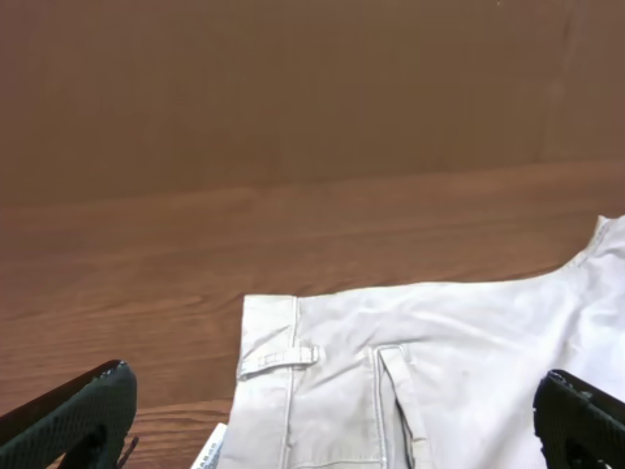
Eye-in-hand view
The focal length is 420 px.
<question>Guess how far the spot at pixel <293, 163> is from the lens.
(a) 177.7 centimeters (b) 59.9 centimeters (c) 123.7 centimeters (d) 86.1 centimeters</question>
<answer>(b)</answer>
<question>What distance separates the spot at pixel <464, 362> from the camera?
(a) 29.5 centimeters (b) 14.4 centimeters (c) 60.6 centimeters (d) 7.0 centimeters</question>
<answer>(a)</answer>
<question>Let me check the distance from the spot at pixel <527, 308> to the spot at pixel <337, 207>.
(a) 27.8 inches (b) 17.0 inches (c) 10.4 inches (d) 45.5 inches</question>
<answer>(c)</answer>
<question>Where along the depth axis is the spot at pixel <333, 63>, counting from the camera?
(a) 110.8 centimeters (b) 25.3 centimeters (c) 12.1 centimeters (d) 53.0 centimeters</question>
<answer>(d)</answer>
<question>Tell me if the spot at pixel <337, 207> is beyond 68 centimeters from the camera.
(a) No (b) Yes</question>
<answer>(a)</answer>
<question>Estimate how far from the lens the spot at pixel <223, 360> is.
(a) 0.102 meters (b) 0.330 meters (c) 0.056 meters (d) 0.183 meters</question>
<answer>(b)</answer>
